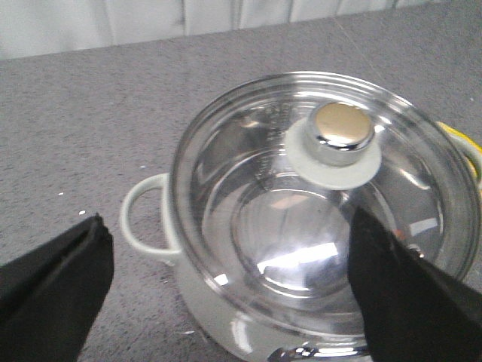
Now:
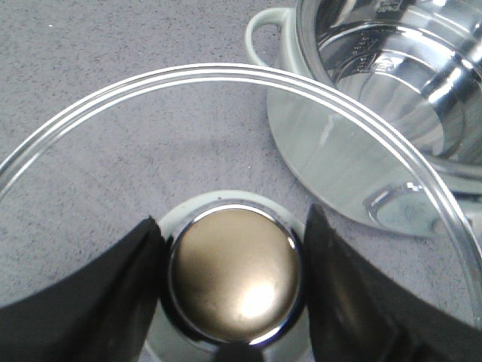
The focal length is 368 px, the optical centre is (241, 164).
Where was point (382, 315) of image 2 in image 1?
on the gripper
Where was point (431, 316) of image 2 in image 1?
on the gripper
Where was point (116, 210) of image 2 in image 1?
out of view
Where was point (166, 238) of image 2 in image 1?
on the gripper
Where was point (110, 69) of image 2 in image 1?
[15, 238]
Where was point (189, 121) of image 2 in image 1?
hidden
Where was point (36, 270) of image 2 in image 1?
out of view
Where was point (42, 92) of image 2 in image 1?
out of view
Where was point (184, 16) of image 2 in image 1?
[92, 165]
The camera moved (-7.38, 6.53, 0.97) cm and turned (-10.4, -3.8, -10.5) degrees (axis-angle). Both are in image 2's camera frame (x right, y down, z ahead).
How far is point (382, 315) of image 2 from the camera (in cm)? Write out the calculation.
Match in image 1: it moves with the camera, so can't triangulate
Estimated depth ≈ 7.1 cm
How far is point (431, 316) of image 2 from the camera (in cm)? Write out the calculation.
Match in image 1: it moves with the camera, so can't triangulate
Estimated depth ≈ 7.1 cm
